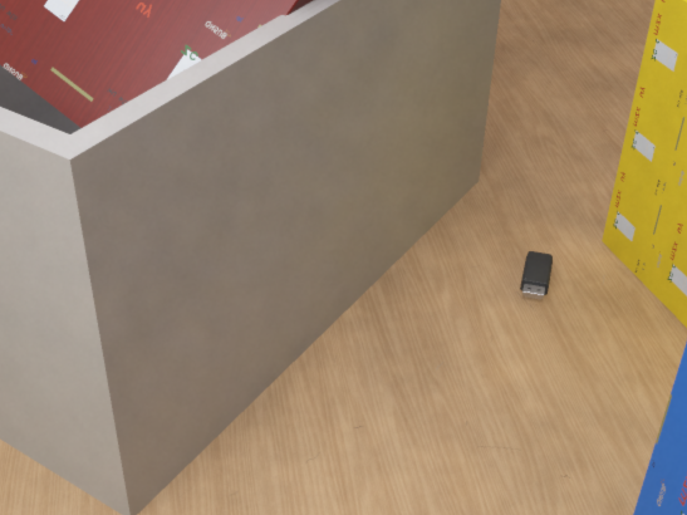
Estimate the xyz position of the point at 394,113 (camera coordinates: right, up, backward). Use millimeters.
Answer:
(32, 89, -614)

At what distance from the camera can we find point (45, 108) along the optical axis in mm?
753

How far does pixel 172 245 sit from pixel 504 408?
23.5 cm

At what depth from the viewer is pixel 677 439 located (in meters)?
0.44

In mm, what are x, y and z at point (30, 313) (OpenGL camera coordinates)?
(-147, -26, -462)

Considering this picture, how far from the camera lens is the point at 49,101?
1.703 feet

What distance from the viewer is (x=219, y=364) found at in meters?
0.54

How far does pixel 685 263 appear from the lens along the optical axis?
635mm

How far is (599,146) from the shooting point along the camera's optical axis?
2.729 feet

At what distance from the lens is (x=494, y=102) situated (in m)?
0.89

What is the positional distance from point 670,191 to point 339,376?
0.24 meters

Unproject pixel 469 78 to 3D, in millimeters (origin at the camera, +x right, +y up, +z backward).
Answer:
(88, 125, -695)

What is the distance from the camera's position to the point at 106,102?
51.3cm

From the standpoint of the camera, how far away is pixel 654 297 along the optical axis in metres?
0.67
